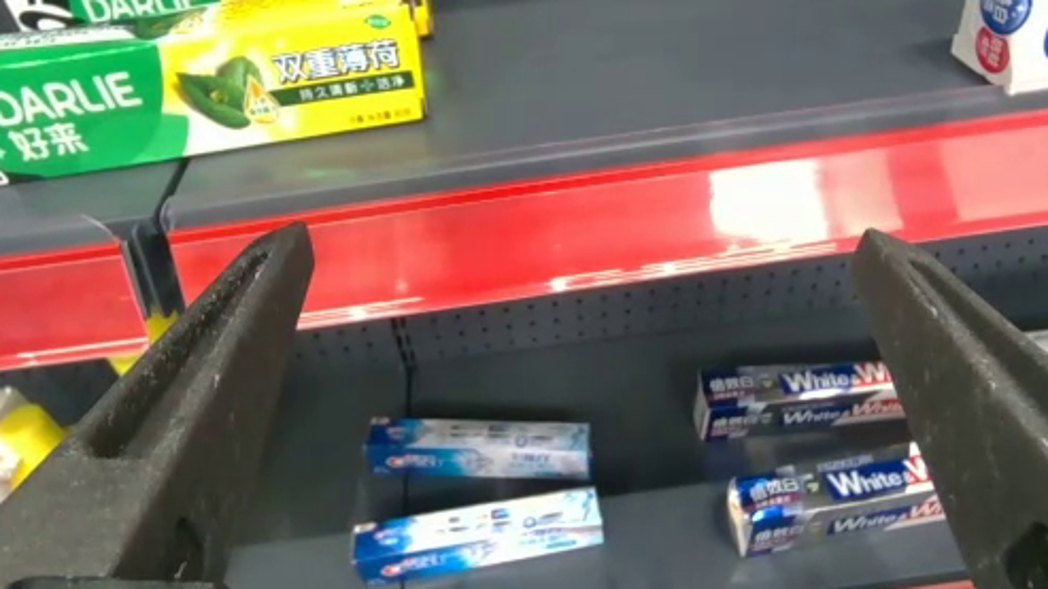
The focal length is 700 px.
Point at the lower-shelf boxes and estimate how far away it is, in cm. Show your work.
Location: (475, 445)
Edge pixels: (366, 446), (589, 452)
Size in the image = sqrt((589 - 366)^2 + (452 - 446)^2) = 223 px
Physical size: about 19.3 cm
Distance = focal length * physical size / size in the image = 700 * 19.3 / 223 = 60.6 cm
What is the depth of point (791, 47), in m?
0.304
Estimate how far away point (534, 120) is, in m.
0.274
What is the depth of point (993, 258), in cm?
69.9
